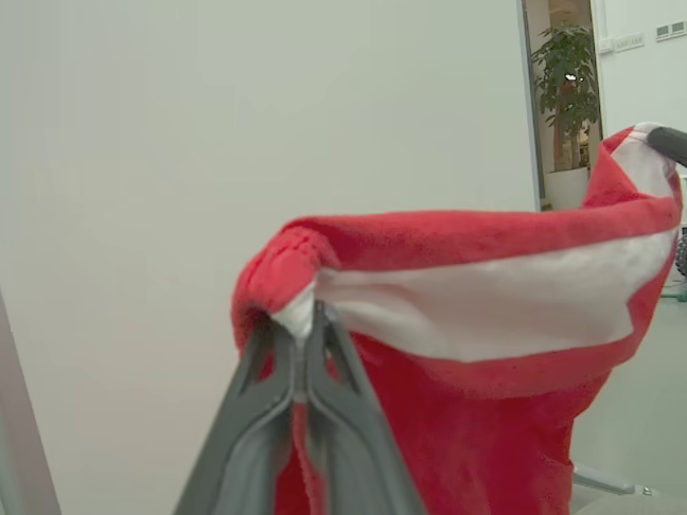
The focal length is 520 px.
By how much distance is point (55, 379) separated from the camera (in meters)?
0.371

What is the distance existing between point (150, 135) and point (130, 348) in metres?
0.184

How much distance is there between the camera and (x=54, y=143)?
1.261ft

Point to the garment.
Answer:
(472,392)

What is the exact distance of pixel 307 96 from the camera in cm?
56.3

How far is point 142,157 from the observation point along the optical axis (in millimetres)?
432

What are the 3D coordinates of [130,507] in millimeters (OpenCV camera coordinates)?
(-178, 211, 405)

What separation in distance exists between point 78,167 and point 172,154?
8.3 cm

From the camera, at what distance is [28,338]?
0.360m

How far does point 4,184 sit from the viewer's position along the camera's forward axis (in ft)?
1.183

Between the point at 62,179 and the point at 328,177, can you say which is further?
the point at 328,177

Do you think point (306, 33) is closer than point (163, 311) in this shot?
No

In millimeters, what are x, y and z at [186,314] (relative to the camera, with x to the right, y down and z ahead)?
(-141, 51, 451)

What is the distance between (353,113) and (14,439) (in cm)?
47.4

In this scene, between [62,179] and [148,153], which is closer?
[62,179]

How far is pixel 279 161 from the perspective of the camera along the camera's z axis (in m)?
0.535

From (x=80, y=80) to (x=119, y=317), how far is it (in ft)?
0.638

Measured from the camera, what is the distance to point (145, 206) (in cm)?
43.0
